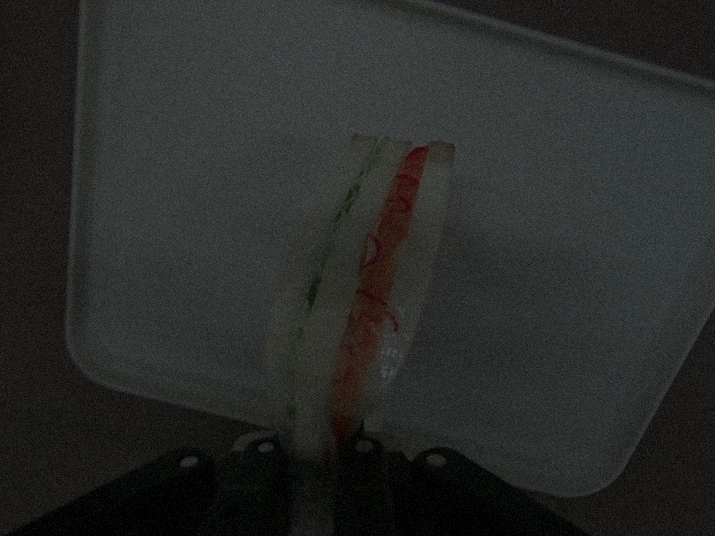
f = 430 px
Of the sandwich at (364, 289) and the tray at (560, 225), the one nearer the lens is the sandwich.
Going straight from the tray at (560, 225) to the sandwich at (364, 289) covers 16 cm.
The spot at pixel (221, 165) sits 25 cm from the camera.
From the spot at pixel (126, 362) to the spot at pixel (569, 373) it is 29 cm.
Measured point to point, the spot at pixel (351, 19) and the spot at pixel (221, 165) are 11 cm apart.
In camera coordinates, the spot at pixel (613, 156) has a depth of 24 cm.
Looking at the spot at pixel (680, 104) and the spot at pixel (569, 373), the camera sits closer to the spot at pixel (680, 104).
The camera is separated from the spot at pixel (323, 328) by 13 cm.
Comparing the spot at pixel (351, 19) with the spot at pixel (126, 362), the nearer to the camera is the spot at pixel (351, 19).
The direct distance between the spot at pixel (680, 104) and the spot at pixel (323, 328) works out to 23 cm.
